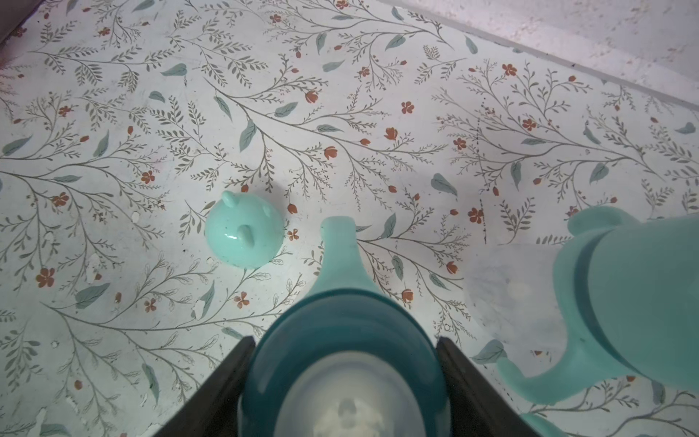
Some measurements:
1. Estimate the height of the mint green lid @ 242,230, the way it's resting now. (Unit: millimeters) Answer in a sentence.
I'd say 52 mm.
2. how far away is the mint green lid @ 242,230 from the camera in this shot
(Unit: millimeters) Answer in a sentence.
I'd estimate 205 mm.
